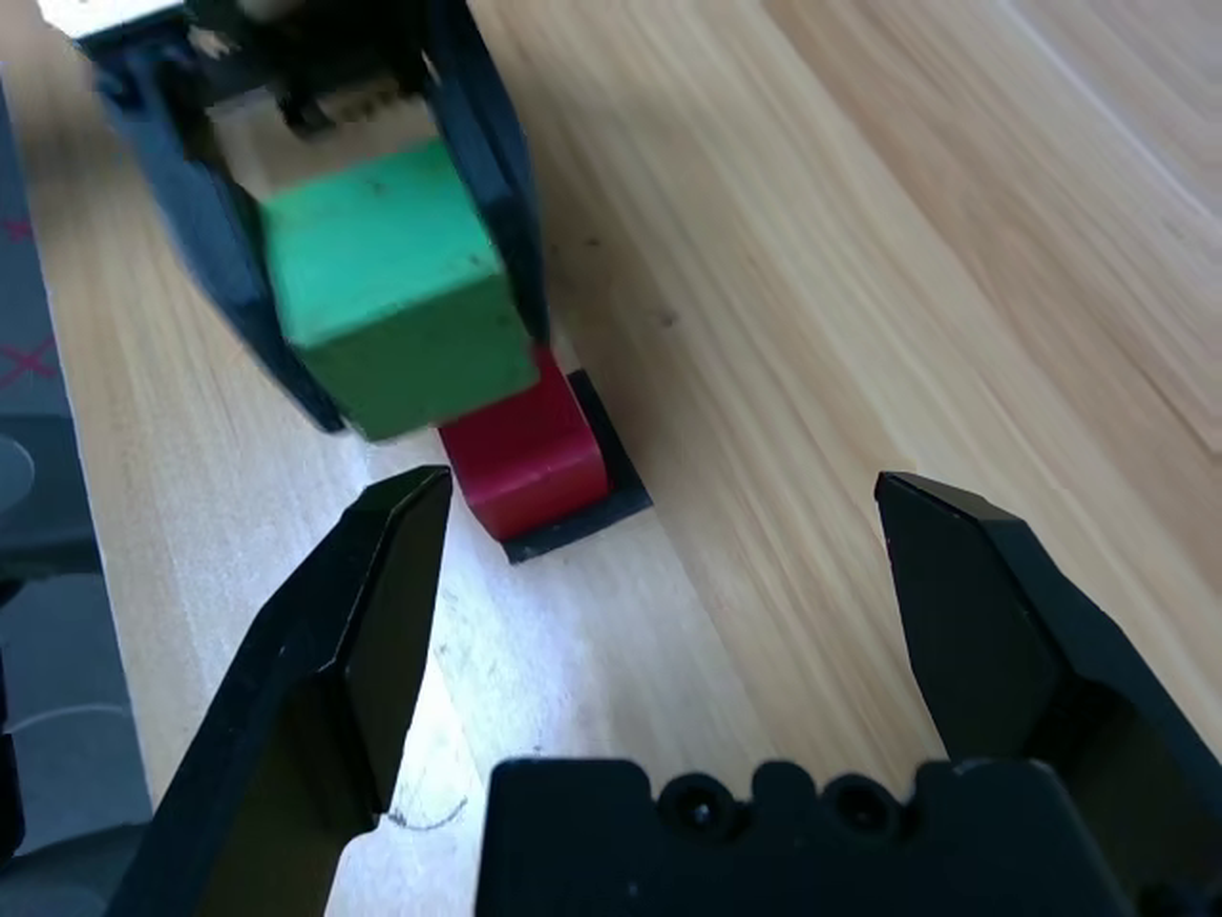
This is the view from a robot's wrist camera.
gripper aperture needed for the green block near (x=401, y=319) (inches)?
I'd put it at 1.7 in.
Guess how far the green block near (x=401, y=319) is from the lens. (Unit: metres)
Somewhere near 0.147 m.
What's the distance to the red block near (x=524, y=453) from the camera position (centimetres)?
Depth: 21.1 cm.
